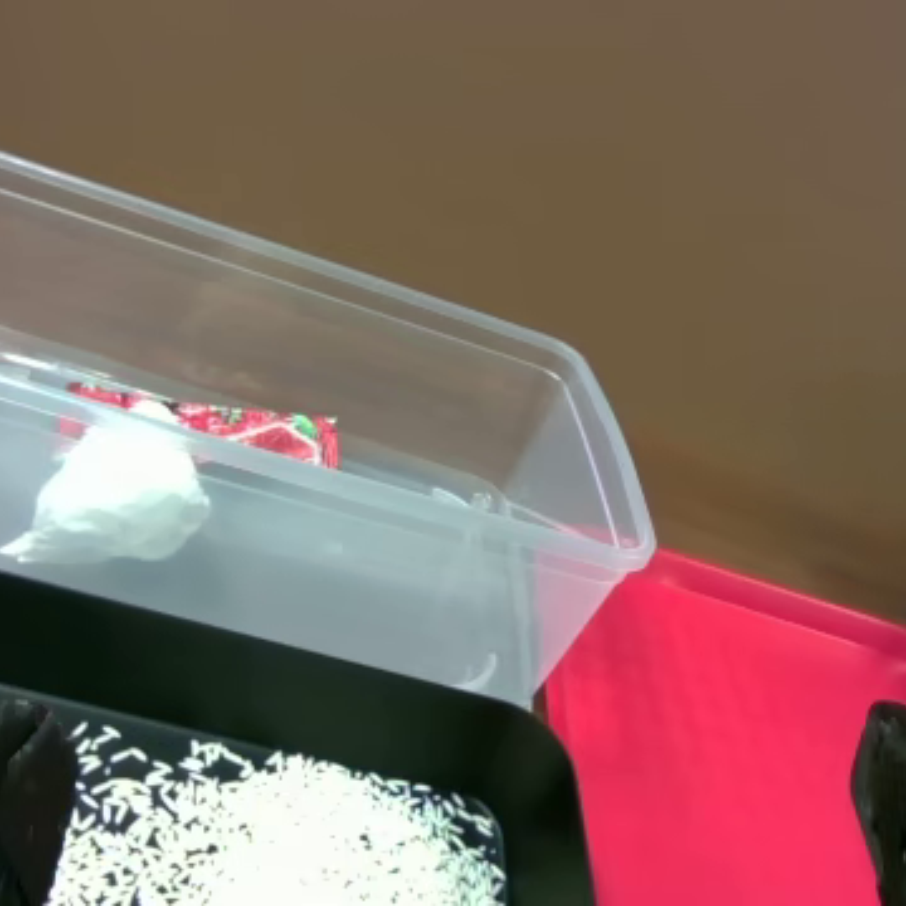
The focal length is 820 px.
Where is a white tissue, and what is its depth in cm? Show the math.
Pixel: (124, 504)
Endpoints: (39, 494), (205, 494)
Span in pixels = 205 − 39 = 166 px
Real span ≈ 5.3 cm
Distance = focal length × real span ÷ span in pixels = 820 × 5.3 ÷ 166 = 26.2 cm
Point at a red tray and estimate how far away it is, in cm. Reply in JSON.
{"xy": [723, 675], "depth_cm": 41.1}
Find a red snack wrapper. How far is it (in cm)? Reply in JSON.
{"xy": [308, 439], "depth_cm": 42.3}
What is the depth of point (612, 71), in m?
0.52
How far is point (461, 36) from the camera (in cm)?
51.2
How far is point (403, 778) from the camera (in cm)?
29.1
